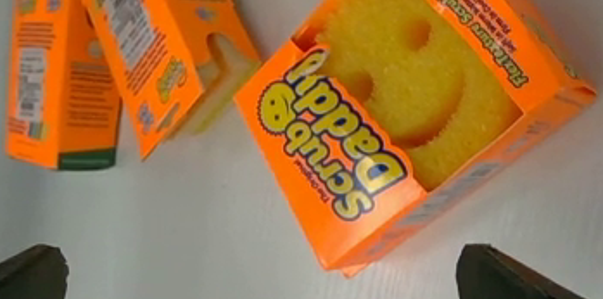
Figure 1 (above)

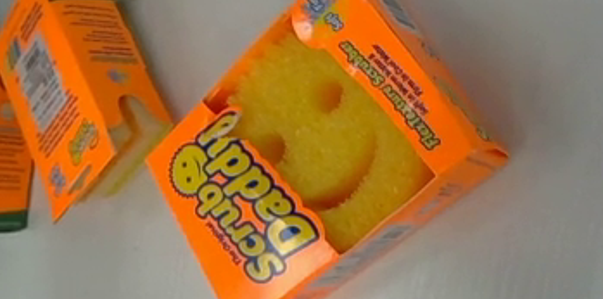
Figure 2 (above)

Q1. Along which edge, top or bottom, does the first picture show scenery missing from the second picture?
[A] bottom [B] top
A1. [A]

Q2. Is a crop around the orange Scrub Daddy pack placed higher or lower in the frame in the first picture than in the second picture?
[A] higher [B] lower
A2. [A]

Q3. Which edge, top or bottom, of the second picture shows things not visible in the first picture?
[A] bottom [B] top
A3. [B]

